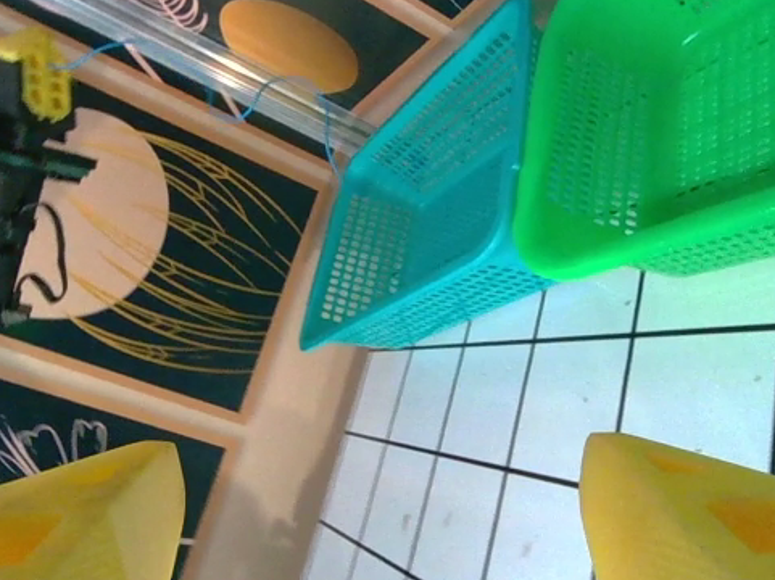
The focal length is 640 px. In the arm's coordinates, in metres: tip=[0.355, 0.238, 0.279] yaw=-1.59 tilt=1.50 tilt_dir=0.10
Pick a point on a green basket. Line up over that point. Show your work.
Green basket: at (688, 149)
Where the gripper would land: right of the image
Gap right in the image ≈ 0.012 m, after correcting for the viewing angle (in raw pixels, the point is left of the landing spot)
Gap up in the image ≈ 0.332 m
Image right, in the arm's axes = (cos(yaw), sin(yaw)) = (cos(-1.59), sin(-1.59)) = (-0.019, -1.000)
Image up, in the arm's axes = (-sin(yaw), cos(yaw)) = (1.000, -0.019)
Move = gap right × image right + gap up × image up = 0.012 × (-0.019, -1.000) + 0.332 × (1.000, -0.019) = (0.332, -0.018) m
Goal = tip + move = (0.355, 0.238) + (0.332, -0.018) = (0.687, 0.220) m
Distance to move = √(0.332² + (-0.018)²) = 0.332 m
Lined up before moving (within 0.02 m)? 0.332 ≥ 0.02, so no
